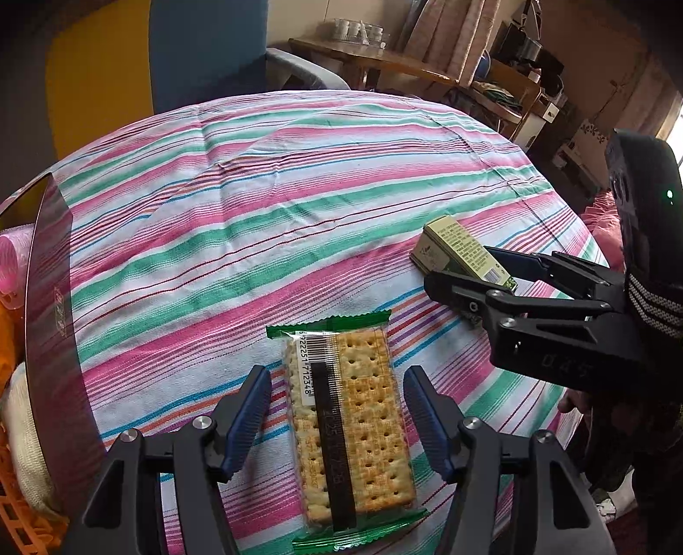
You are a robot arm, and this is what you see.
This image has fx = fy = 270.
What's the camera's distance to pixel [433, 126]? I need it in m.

Estimated at 0.362 m.

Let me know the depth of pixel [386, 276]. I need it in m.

Close to 0.168 m.

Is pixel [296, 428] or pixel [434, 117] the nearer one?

Going with pixel [296, 428].

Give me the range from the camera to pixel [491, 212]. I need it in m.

Looks like 0.251 m.

